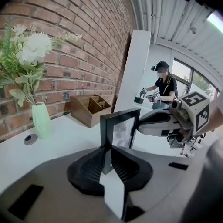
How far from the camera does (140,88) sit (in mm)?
1878

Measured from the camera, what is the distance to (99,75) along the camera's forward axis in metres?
0.509

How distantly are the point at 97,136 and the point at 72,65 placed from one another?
0.368 metres

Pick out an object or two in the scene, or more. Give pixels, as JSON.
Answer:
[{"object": "person", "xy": [163, 87]}]

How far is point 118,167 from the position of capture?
0.084 meters

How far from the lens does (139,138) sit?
12.05 inches

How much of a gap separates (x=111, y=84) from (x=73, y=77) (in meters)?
0.539

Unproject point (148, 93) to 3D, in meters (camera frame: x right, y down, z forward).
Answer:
(1.127, -0.545, 1.830)

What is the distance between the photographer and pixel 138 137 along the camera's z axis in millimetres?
307

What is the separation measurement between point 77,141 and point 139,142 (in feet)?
0.871

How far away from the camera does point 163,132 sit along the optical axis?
128 mm

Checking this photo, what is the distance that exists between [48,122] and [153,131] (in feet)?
0.992

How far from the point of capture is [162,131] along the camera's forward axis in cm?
12.8

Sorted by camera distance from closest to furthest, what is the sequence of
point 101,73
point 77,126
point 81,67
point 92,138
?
point 92,138 → point 77,126 → point 81,67 → point 101,73

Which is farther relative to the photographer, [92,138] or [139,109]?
[92,138]

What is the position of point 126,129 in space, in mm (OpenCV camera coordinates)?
(30, 36, 129)

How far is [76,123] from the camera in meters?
0.288

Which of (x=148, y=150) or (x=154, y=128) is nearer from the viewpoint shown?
(x=154, y=128)
